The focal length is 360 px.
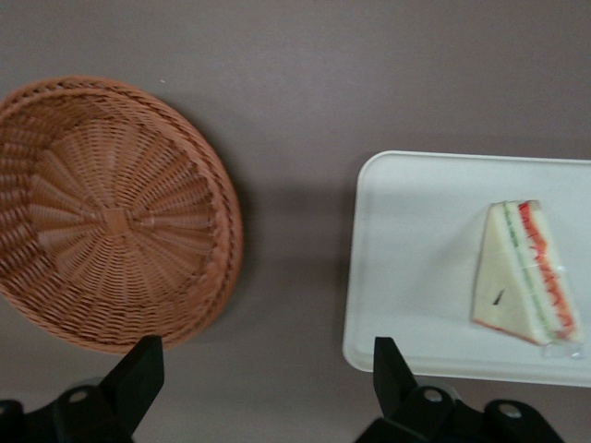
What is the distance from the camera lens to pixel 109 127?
0.375 meters

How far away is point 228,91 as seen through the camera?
1.216 feet

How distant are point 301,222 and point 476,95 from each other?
8.75 inches

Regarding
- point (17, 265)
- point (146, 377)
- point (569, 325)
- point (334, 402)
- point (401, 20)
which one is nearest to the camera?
point (146, 377)

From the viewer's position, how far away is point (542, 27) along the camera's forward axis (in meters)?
0.339

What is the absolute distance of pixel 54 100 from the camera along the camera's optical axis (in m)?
0.335

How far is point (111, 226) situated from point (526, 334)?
0.437 m

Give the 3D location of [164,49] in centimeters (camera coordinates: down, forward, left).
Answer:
(-18.1, 36.3, 13.6)

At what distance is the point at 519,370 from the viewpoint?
43.5 cm

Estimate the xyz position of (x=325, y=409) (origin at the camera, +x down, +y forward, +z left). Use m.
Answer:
(0.241, 0.469, -0.036)

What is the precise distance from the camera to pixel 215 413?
48.2 cm

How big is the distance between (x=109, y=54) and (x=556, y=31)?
17.39 inches

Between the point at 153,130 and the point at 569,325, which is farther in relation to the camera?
the point at 153,130

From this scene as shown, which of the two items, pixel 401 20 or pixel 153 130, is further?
pixel 153 130

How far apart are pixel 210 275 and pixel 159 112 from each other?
0.590 feet

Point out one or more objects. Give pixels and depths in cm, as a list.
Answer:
- tray [416, 258]: 40.6 cm
- sandwich [521, 272]: 33.5 cm
- basket [111, 212]: 40.2 cm

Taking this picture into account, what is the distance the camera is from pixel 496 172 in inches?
14.82

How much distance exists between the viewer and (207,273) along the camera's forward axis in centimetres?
40.6
